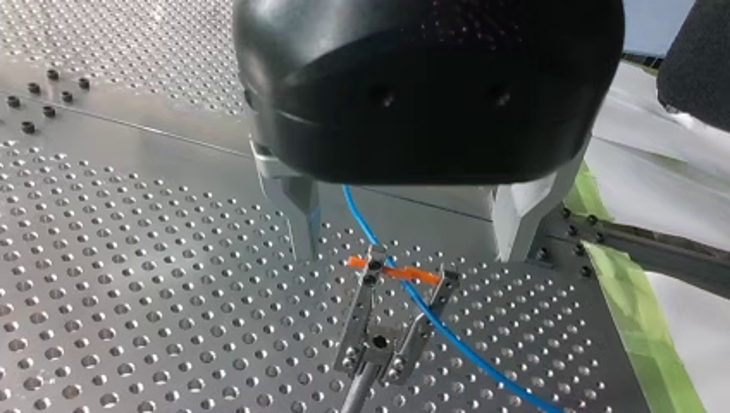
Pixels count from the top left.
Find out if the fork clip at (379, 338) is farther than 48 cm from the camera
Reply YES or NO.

NO

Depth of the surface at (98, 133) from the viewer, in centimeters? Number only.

45.5

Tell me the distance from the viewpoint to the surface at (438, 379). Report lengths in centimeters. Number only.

34.8

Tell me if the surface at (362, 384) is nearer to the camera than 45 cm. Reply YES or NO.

YES

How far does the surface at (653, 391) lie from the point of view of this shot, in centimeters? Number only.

38.9

